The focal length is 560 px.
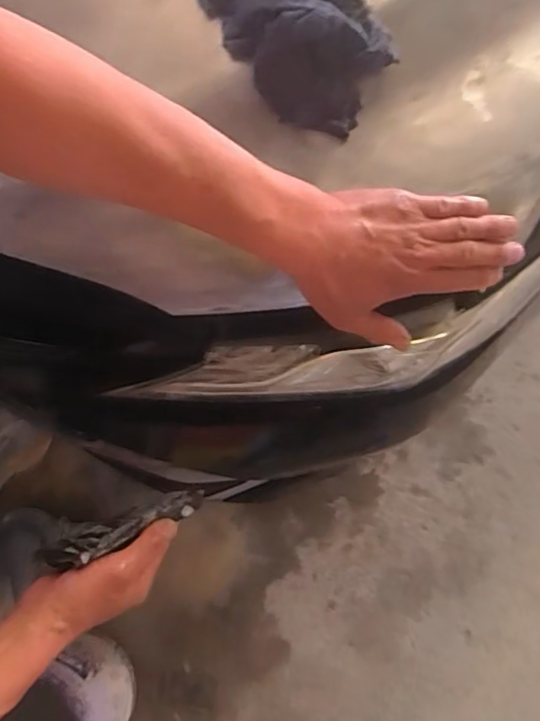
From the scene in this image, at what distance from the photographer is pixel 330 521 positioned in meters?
1.319

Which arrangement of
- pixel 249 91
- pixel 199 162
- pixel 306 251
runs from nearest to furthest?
pixel 199 162 < pixel 306 251 < pixel 249 91

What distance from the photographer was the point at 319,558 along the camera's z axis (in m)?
1.306

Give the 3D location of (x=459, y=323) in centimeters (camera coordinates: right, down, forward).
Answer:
(21.6, -4.0, 66.1)

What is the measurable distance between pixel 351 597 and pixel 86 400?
829mm

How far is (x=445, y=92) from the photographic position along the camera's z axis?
47.1cm

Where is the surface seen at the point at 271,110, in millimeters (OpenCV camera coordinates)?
(-1, -198, 450)

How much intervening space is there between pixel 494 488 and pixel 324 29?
120.4 cm

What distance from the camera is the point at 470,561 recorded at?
131.7 cm

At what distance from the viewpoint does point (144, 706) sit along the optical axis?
4.048 ft

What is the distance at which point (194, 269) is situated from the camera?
1.510 feet

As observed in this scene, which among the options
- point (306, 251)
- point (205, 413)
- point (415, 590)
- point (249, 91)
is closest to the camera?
point (306, 251)

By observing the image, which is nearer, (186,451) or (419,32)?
(419,32)

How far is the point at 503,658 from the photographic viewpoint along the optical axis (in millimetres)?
1247

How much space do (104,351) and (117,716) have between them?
80.4cm

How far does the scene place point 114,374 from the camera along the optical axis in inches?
28.35

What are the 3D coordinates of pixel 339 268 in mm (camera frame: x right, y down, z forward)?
(49, -66, 412)

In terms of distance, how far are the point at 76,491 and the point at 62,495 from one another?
34 mm

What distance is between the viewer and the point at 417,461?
1375 millimetres

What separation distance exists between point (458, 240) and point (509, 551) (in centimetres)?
110.9

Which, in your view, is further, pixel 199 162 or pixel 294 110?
pixel 294 110

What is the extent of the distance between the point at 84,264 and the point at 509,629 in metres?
1.270

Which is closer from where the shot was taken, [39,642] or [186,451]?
[39,642]
